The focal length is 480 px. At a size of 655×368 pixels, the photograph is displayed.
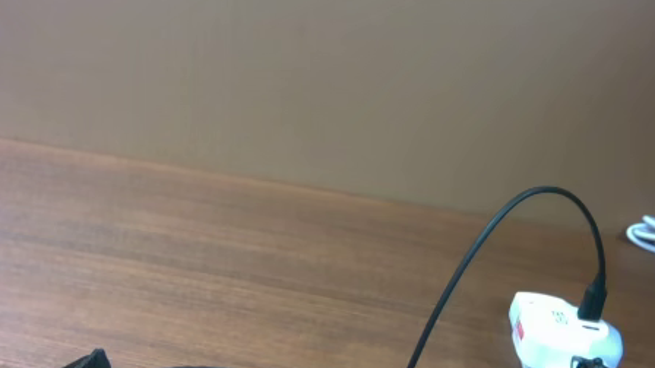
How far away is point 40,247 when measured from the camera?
1.448 ft

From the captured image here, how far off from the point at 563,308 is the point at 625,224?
1.104 feet

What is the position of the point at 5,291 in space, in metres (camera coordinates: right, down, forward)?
(-0.257, 0.086, 0.381)

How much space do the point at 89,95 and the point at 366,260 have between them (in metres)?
0.429

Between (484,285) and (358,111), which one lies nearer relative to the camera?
(484,285)

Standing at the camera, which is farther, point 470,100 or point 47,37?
point 47,37

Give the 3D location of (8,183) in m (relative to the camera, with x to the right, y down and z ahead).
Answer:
(-0.368, 0.000, 0.555)

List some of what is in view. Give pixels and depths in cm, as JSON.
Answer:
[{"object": "socket", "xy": [559, 340], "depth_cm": 31.3}, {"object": "charger", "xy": [591, 303], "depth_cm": 32.4}]

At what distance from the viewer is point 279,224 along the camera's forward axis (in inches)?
20.89

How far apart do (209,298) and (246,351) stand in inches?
2.77

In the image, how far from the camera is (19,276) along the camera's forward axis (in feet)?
1.313

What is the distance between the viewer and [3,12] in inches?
24.01

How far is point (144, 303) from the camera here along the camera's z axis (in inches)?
15.18

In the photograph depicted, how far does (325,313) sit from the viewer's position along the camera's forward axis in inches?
15.61

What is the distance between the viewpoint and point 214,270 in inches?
17.20

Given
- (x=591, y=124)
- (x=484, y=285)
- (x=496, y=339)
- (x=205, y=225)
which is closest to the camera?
(x=496, y=339)

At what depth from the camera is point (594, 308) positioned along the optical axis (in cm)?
32.4

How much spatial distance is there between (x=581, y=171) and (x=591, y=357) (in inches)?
12.96
